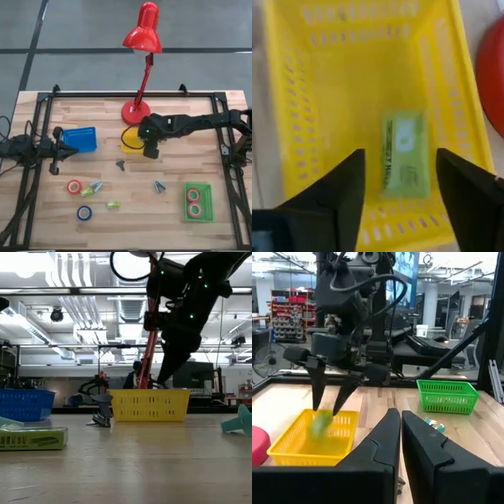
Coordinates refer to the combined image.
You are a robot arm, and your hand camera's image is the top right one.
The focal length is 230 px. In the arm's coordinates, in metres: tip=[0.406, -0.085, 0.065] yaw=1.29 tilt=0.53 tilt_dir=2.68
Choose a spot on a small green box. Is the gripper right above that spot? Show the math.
Small green box: at (404, 153)
Spot straight below the gripper: (390, 161)
Gap right in the image ~ 0.010 m
Gap up in the image ~ 0.006 m
Image right, in the arm's axes = (cos(yaw), sin(yaw)) = (cos(1.29), sin(1.29)) = (0.277, 0.961)
Image up, in the arm's axes = (-sin(yaw), cos(yaw)) = (-0.961, 0.277)
Move = gap right * image right + gap up * image up = 0.010 * (0.277, 0.961) + 0.006 * (-0.961, 0.277) = (-0.003, 0.011) m
Target = tip + move = (0.406, -0.085) + (-0.003, 0.011) = (0.403, -0.074) m
Length of the move = sqrt((-0.003)**2 + 0.011**2) = 0.011 m
Lined up (within 0.02 m)? 0.011 < 0.02, so yes
